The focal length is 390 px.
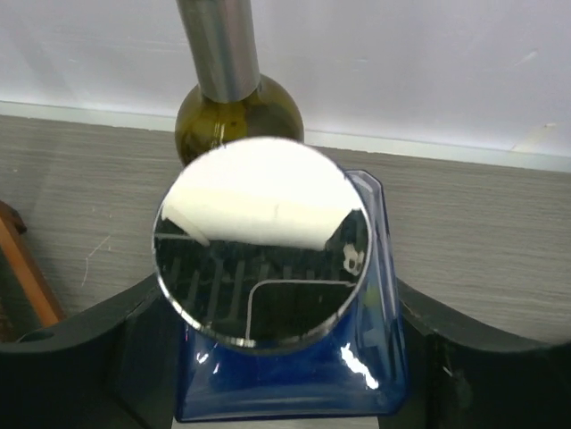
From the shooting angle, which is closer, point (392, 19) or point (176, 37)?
point (392, 19)

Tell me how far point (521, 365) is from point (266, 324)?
0.167 ft

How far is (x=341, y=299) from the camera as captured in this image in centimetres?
8.5

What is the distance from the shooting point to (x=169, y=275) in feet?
0.288

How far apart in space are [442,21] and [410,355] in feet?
1.009

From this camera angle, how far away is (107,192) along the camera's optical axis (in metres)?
0.409

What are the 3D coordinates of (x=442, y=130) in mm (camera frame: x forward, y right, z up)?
(426, 173, 93)

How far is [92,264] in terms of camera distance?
37.6 centimetres

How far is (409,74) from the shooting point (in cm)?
36.3

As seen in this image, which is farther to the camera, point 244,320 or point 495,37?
point 495,37

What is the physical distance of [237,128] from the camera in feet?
0.602

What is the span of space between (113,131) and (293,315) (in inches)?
16.71

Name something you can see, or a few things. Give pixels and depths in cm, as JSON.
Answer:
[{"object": "upright blue bottle", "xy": [287, 390], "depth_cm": 10.1}]

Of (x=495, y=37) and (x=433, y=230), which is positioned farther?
(x=433, y=230)

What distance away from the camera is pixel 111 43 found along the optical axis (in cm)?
37.5

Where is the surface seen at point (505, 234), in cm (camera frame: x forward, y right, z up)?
(38.9, 22.2, -2.0)

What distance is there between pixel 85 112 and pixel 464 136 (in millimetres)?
438

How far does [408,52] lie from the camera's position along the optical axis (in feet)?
1.121
